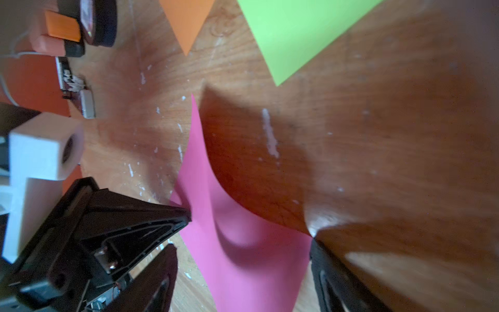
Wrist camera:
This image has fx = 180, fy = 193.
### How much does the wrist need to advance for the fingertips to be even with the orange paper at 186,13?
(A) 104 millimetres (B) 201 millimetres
(A) 104 millimetres

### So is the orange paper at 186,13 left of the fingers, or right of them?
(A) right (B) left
(B) left

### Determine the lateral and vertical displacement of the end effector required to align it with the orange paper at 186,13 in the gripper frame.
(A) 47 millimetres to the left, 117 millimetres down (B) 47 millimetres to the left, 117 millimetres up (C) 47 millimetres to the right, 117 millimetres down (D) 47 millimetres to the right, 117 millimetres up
(B) 47 millimetres to the left, 117 millimetres up

